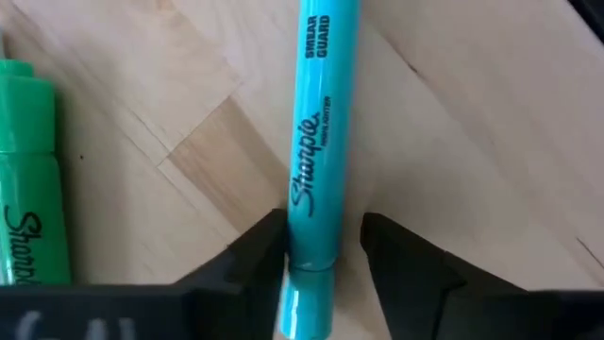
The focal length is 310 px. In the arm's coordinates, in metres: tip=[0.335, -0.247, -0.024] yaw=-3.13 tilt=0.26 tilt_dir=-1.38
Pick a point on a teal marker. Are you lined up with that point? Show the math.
Teal marker: at (327, 15)
Spot straight below the gripper: (332, 225)
Offset right in the picture ≈ -0.002 m
Offset up in the picture ≈ 0.064 m
Picture right, in the arm's axes = (cos(yaw), sin(yaw)) = (cos(-3.13), sin(-3.13)) = (-1.000, -0.012)
Picture up, in the arm's axes = (-sin(yaw), cos(yaw)) = (0.012, -1.000)
Move = offset right · picture right + offset up · picture up = -0.002 · (-1.000, -0.012) + 0.064 · (0.012, -1.000) = (0.003, -0.064) m
New position = tip + move = (0.335, -0.247) + (0.003, -0.064) = (0.338, -0.311) m
Distance to move = √(0.003² + (-0.064)²) = 0.064 m
Lined up (within 0.02 m)? 0.064 ≥ 0.02, so no
